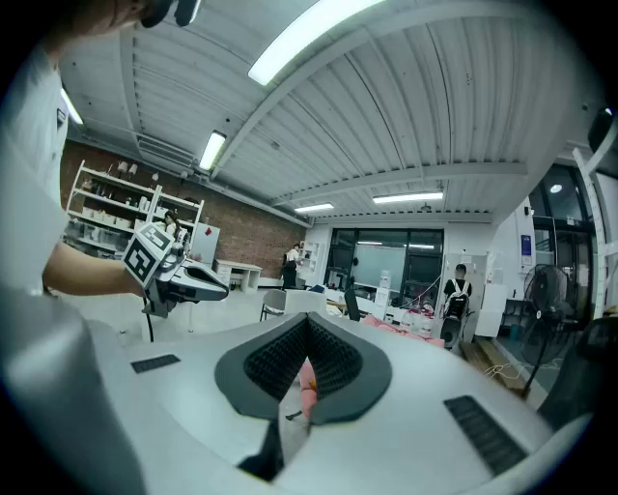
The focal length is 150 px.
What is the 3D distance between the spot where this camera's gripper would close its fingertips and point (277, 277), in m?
5.134

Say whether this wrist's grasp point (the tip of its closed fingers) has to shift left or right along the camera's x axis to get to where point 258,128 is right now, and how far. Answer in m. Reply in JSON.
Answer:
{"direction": "left", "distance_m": 0.712}

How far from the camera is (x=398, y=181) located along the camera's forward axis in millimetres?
2010

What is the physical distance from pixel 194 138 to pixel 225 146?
1.972ft

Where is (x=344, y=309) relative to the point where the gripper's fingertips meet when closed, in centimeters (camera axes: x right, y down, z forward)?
(54.9, 94.2, 198.4)

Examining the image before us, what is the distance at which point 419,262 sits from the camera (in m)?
3.272

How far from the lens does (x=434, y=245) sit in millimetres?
3086

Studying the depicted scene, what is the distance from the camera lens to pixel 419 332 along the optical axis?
2.320 m

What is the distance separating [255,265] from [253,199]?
1999 millimetres

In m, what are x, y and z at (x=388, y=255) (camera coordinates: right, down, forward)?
(2.299, 0.318, 3.893)

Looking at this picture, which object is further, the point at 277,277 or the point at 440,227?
the point at 277,277

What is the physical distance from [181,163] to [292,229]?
3.912 metres

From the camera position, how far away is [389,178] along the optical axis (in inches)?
82.21

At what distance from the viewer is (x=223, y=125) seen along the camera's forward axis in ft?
5.298

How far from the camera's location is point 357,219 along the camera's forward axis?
4.367m

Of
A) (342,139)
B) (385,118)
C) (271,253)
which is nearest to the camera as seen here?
(385,118)

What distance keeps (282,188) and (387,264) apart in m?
3.552

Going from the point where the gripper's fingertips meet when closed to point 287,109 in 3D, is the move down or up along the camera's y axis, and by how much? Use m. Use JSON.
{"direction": "up", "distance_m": 1.681}

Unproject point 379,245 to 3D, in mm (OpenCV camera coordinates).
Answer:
(2142, 13, 4138)

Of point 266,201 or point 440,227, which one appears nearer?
point 440,227

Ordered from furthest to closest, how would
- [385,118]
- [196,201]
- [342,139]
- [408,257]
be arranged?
[408,257]
[196,201]
[342,139]
[385,118]

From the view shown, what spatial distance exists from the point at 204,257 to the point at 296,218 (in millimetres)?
3083

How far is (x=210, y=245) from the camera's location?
2988mm

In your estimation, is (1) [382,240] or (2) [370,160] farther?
(1) [382,240]

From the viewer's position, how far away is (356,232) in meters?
4.650

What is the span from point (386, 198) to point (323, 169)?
1244mm

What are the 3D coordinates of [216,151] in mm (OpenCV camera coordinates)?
(-1380, -1403, 1767)
